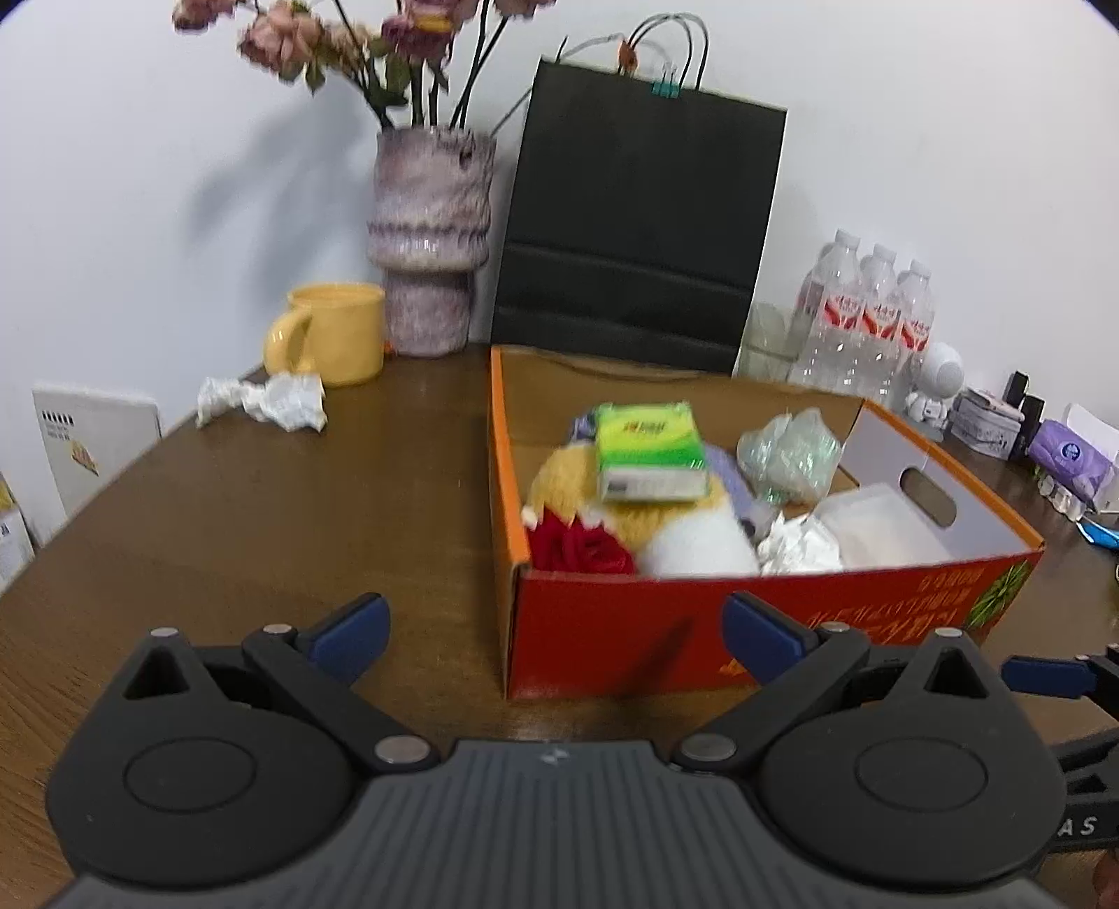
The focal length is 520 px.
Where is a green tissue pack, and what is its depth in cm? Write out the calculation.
Pixel: (650, 446)
Edge pixels: (597, 454), (703, 451)
Span in pixels = sqrt((703 - 597)^2 + (454 - 451)^2) = 106 px
Real span ≈ 4.8 cm
Depth = focal length * real span / span in pixels = 520 * 4.8 / 106 = 23.5 cm
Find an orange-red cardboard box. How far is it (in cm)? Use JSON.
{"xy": [577, 635], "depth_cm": 17.1}
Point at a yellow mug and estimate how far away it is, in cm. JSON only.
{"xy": [328, 333], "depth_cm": 41.5}
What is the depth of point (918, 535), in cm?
25.3
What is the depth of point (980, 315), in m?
0.58
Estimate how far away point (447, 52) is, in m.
0.34
